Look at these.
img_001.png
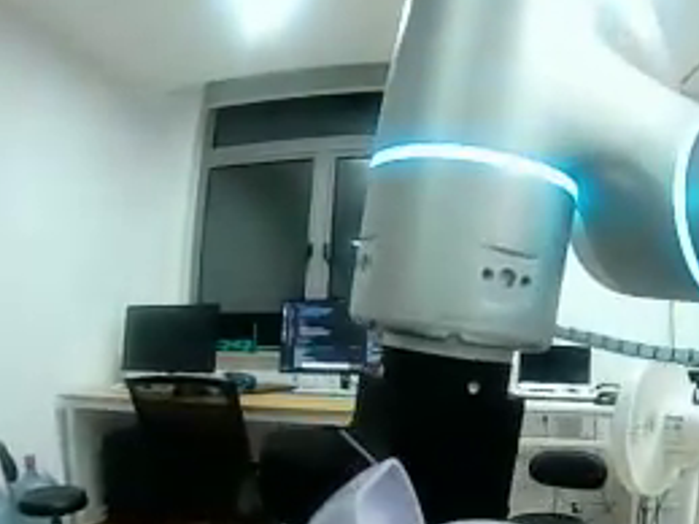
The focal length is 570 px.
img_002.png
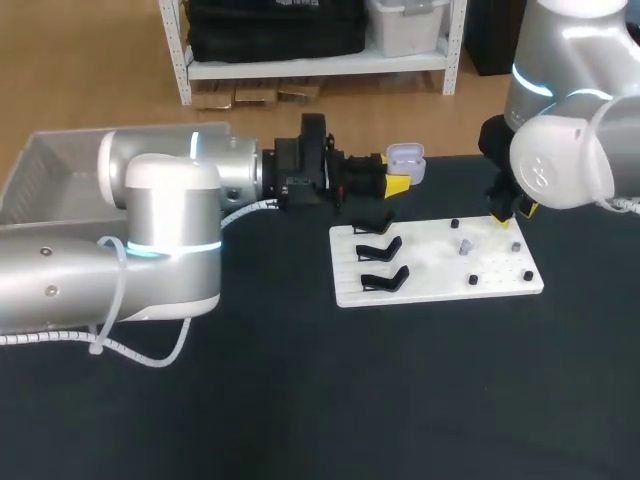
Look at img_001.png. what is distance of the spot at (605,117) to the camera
23 cm.
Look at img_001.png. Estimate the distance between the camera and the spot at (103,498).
261 cm.
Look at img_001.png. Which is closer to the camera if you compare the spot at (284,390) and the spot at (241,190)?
The spot at (284,390).
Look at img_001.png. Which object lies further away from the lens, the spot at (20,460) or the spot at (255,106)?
The spot at (255,106).
